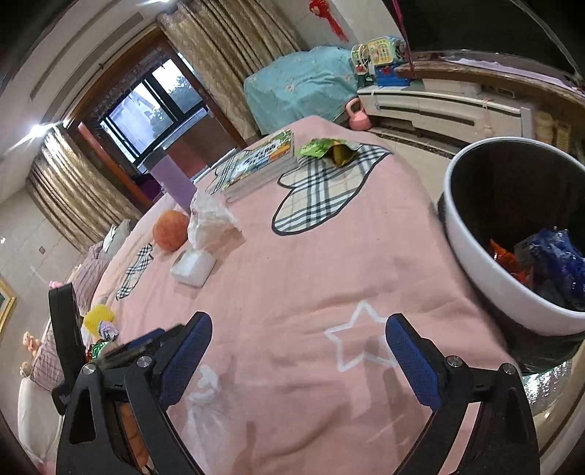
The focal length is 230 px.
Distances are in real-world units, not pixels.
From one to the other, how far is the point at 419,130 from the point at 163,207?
188.5 centimetres

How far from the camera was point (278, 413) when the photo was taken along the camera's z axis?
13.2 cm

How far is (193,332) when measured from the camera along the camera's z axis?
0.089 m

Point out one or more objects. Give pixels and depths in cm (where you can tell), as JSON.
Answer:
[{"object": "block", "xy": [193, 269], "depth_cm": 28.2}, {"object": "bag", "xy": [208, 217], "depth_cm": 28.2}, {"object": "white trash bin", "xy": [508, 234]}]

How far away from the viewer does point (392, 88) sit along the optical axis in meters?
0.993

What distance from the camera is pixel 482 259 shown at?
9.7 centimetres

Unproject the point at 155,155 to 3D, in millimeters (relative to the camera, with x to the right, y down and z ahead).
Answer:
(-327, -220, 408)

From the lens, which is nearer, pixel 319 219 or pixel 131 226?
pixel 319 219

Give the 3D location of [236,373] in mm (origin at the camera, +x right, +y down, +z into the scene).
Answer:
(-54, 109, 173)

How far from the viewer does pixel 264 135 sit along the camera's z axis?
2.131 meters

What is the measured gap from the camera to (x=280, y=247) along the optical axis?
25.6cm

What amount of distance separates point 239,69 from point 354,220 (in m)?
2.392

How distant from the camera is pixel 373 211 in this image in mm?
215

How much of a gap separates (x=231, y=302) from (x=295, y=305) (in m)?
0.085

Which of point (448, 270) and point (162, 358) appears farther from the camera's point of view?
point (448, 270)

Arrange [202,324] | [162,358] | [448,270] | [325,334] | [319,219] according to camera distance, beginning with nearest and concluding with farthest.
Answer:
[162,358]
[202,324]
[448,270]
[325,334]
[319,219]

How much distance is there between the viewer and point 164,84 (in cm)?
235.6

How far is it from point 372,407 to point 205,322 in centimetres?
11.0
